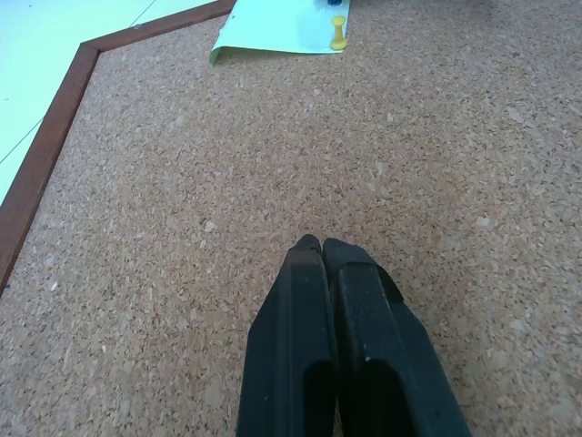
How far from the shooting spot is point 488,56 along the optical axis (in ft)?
0.47

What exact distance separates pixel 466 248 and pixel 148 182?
0.389ft

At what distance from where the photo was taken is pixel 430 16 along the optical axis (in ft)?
0.55

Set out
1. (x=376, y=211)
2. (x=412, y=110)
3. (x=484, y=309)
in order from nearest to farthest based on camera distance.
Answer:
(x=484, y=309)
(x=376, y=211)
(x=412, y=110)

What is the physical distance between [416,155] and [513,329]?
0.06 metres

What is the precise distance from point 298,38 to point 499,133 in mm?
111

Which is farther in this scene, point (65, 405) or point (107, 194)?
point (107, 194)

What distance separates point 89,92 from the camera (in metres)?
0.20

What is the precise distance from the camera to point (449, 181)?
0.11 metres

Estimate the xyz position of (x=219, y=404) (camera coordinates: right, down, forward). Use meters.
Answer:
(-0.018, 0.047, 0.091)

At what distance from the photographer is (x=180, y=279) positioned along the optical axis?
0.377ft

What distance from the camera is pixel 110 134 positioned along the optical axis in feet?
0.56

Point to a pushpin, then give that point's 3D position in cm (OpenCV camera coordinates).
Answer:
(339, 35), at (2.3, -8.9, 17.0)

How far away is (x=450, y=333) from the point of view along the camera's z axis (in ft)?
0.29

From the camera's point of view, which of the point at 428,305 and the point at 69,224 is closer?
the point at 428,305

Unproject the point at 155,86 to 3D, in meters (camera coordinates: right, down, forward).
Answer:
(-0.072, -0.072, 0.188)

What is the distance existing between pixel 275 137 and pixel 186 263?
0.06 metres

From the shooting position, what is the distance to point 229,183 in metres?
0.13
